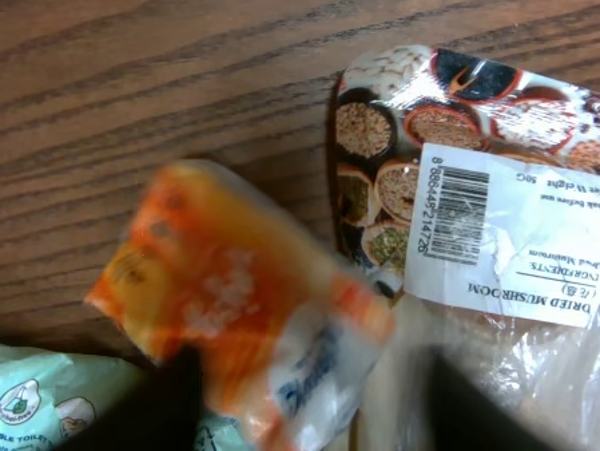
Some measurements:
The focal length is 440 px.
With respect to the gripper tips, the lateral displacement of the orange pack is 2 centimetres left.
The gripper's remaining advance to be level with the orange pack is 1 centimetre.
